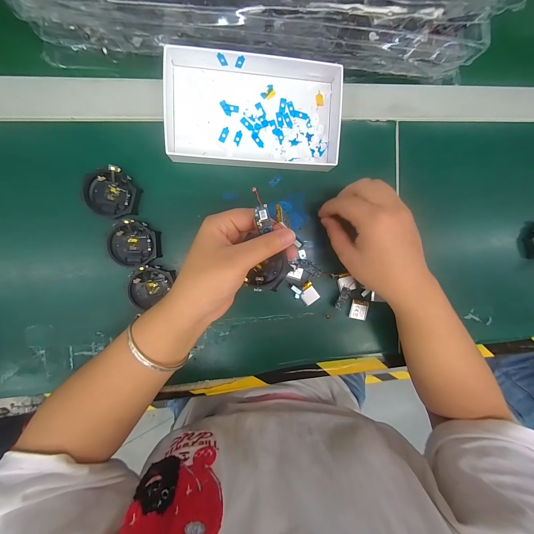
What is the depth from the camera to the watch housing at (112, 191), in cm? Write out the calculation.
Edge pixels: (83, 191), (142, 191)
Actual size across the line of sight ≈ 6.1 cm
Size in the image = 142 - 83 = 59 px
Focal length ≈ 250 px
Depth = focal length × actual size / size in the image = 250 × 6.1 / 59 = 25.8 cm
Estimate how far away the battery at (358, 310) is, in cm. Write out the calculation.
Edge pixels: (361, 300), (356, 319)
Actual size across the line of sight ≈ 2.4 cm
Size in the image = √((361 - 356)² + (319 - 300)²) = 20 px
Depth = focal length × actual size / size in the image = 250 × 2.4 / 20 = 30.0 cm
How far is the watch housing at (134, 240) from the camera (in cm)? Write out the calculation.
Edge pixels: (107, 243), (161, 243)
Actual size across the line of sight ≈ 5.7 cm
Size in the image = 161 - 107 = 54 px
Depth = focal length × actual size / size in the image = 250 × 5.7 / 54 = 26.4 cm
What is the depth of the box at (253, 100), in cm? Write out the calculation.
Edge pixels: (162, 102), (342, 117)
Actual size across the line of sight ≈ 18.7 cm
Size in the image = √((342 - 162)² + (117 - 102)²) = 181 px
Depth = focal length × actual size / size in the image = 250 × 18.7 / 181 = 25.8 cm
